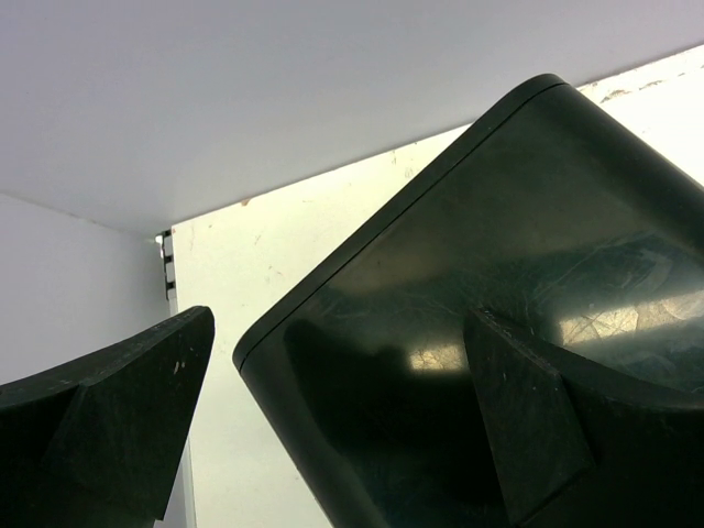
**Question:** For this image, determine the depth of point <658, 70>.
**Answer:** 31.1 centimeters.

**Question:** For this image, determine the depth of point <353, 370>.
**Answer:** 16.6 centimeters.

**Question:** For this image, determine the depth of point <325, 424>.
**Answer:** 16.7 centimeters.

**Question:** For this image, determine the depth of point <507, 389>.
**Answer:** 11.0 centimeters.

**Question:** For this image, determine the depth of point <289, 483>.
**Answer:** 35.1 centimeters.

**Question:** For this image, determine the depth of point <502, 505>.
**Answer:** 14.1 centimeters.

